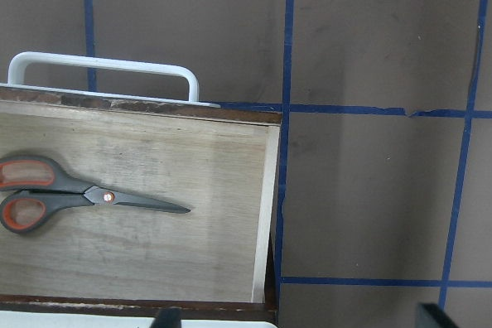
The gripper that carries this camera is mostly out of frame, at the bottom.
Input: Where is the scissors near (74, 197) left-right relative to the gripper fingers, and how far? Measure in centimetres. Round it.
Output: Estimate: 20 centimetres to the left.
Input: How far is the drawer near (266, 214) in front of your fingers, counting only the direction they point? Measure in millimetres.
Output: Estimated 212 millimetres.
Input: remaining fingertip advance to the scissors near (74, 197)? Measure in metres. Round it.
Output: Something like 0.21 metres.
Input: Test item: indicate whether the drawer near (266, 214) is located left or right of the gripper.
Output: Going by the photo, left.
